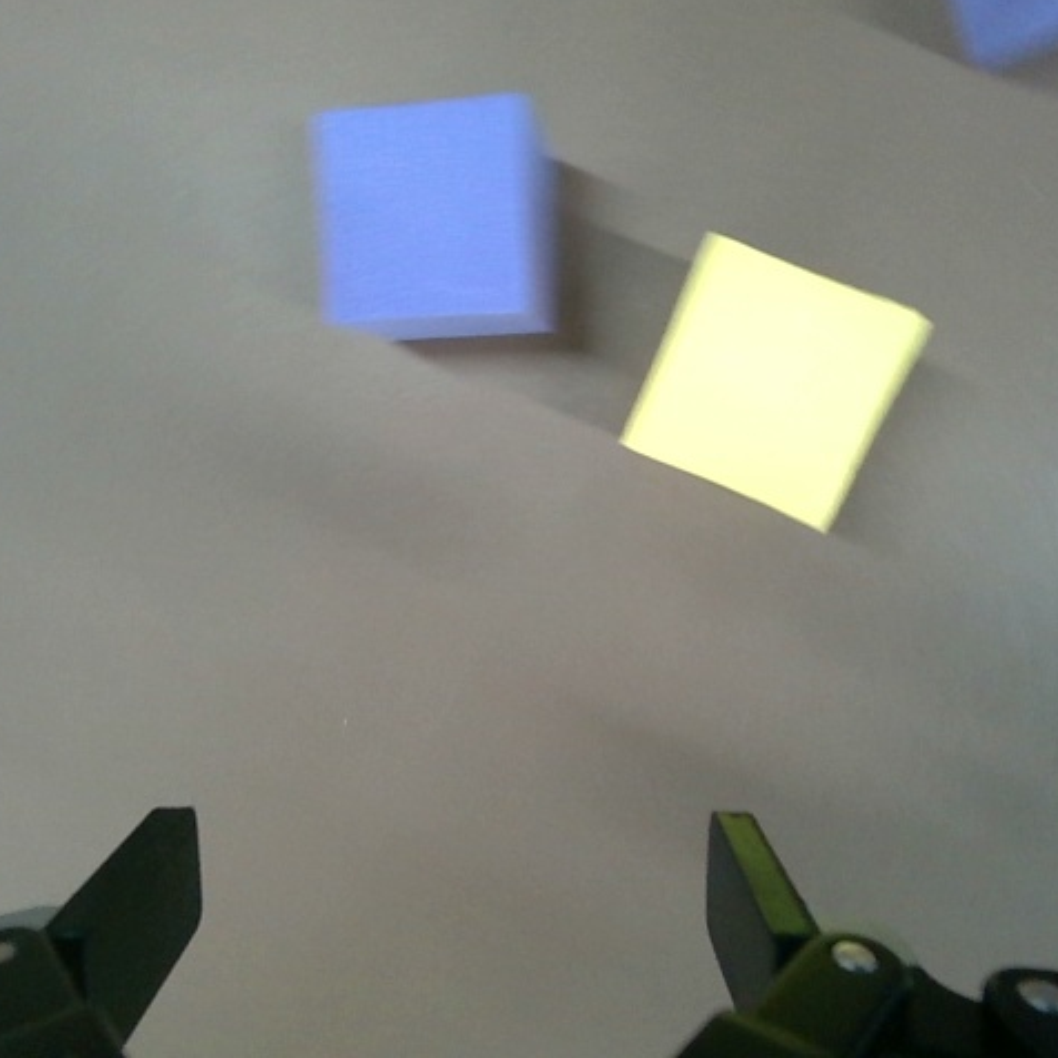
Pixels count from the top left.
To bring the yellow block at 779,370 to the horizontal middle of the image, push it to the left.
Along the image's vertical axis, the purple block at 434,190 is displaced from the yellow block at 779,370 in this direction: up.
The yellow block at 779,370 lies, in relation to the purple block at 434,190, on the right side of it in the image.
